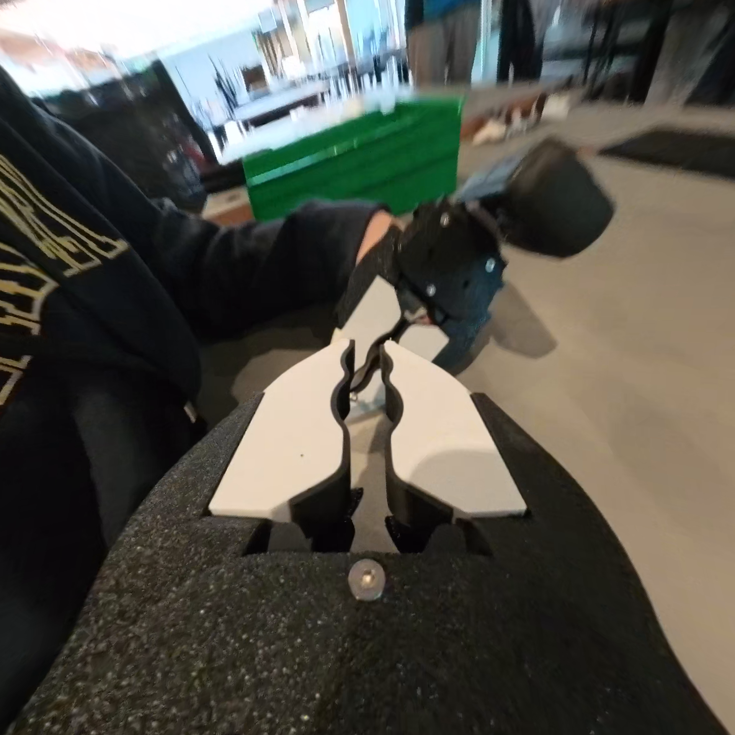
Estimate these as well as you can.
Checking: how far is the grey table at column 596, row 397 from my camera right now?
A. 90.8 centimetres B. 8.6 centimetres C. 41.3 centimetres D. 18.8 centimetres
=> D
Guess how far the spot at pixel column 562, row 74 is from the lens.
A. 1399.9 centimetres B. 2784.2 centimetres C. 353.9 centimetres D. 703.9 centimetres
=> C
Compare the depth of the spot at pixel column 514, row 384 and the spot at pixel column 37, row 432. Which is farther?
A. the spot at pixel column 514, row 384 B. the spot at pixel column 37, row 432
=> A
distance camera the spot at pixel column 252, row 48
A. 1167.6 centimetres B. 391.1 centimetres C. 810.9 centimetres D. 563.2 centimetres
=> B
